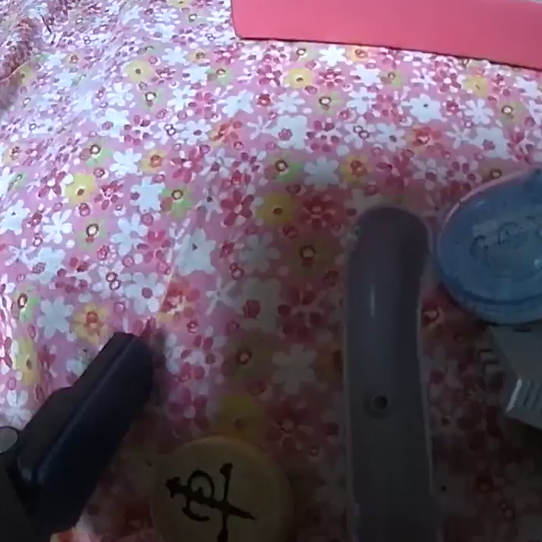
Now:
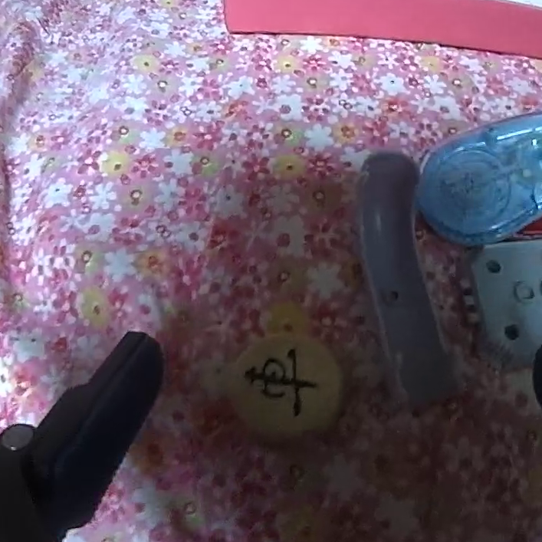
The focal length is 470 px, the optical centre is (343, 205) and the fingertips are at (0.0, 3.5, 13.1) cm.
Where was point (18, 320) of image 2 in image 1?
out of view
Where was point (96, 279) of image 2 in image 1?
[28, 329]
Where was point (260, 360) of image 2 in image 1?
[187, 470]
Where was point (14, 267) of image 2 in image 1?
out of view
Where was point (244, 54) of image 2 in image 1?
[250, 63]
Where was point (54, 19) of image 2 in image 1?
[61, 17]
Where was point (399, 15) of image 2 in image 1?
[444, 23]
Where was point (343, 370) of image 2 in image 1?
[295, 493]
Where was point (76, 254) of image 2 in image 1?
[13, 296]
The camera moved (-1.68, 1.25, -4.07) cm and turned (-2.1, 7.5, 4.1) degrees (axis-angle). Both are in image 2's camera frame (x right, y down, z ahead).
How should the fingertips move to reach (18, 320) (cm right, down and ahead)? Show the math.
Match in image 1: out of view, so can't triangulate
Estimated depth ~ 12.3 cm
Right of the camera ~ -10.6 cm
Down from the camera ~ 3.7 cm
From the fingertips = (right, down, depth) - fingertips = (-10.6, 3.7, 12.3) - (0.0, 3.5, 13.1) = (-10.6, 0.2, -0.8) cm
Is that point where the fingertips would close? no
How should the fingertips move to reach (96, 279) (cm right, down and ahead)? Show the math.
Match in image 1: (28, 329)
Lens distortion: too large to triangulate
Estimated depth ~ 13.7 cm
Right of the camera ~ -8.1 cm
Down from the camera ~ 2.4 cm
From the fingertips = (right, down, depth) - fingertips = (-8.1, 2.4, 13.7) - (0.0, 3.5, 13.1) = (-8.1, -1.1, 0.6) cm
Is that point where the fingertips would close? no
